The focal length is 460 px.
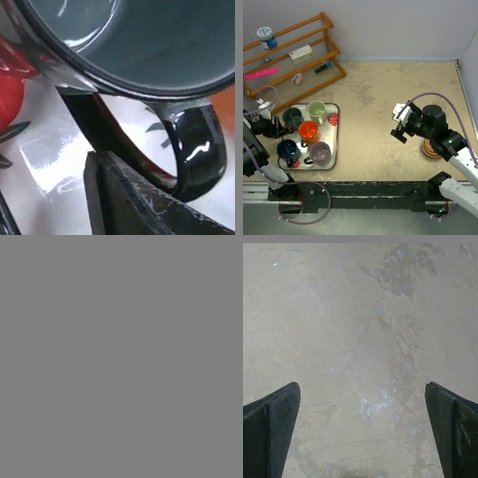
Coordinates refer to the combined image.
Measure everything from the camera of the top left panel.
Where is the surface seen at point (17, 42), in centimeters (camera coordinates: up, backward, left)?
(1.7, -10.3, 2.3)

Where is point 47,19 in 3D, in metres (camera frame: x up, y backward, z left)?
(0.036, -0.166, 0.026)

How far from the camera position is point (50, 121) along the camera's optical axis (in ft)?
0.610

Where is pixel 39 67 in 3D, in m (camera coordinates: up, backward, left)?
(0.013, -0.114, 0.020)

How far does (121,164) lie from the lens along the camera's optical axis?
131mm

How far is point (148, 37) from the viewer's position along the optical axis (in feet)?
0.502

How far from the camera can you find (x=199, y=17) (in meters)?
0.139

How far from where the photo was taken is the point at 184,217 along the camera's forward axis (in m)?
0.096

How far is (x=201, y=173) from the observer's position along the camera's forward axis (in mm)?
126

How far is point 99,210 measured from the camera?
0.140 m

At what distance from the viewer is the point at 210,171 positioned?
0.418 ft

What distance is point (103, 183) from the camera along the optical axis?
0.132 metres
